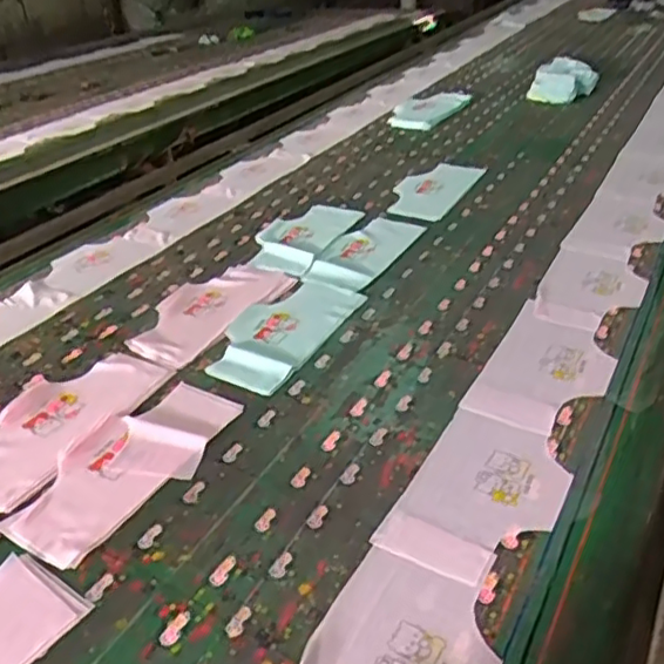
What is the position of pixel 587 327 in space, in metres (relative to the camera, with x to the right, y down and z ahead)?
(0.393, -0.006, 1.053)

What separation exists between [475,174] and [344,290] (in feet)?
2.088

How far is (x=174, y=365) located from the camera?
103.5 cm

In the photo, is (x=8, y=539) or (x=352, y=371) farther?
(x=352, y=371)

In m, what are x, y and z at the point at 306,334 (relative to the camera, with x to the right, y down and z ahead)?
(-0.040, 0.005, 1.088)

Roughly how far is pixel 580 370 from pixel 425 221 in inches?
22.59

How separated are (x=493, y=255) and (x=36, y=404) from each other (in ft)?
2.694

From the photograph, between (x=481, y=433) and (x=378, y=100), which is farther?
(x=378, y=100)

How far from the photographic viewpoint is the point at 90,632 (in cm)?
67.8

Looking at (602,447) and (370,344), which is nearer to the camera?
(602,447)

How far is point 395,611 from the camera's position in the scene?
0.674 meters

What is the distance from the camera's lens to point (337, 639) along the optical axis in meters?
0.651

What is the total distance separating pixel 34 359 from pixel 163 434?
30.7 cm

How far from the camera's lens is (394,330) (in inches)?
43.30

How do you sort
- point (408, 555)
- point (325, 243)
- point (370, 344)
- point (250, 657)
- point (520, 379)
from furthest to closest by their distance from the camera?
point (325, 243), point (370, 344), point (520, 379), point (408, 555), point (250, 657)

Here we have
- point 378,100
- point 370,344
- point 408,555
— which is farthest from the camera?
point 378,100

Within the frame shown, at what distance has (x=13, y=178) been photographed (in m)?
1.956

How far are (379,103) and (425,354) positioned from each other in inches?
50.02

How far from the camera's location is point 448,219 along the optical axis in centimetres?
146.3

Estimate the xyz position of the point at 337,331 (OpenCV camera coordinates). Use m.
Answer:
(0.008, -0.001, 1.098)

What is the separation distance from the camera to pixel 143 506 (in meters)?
0.818

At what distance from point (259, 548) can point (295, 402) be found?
0.804 ft

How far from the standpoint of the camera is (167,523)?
2.555ft
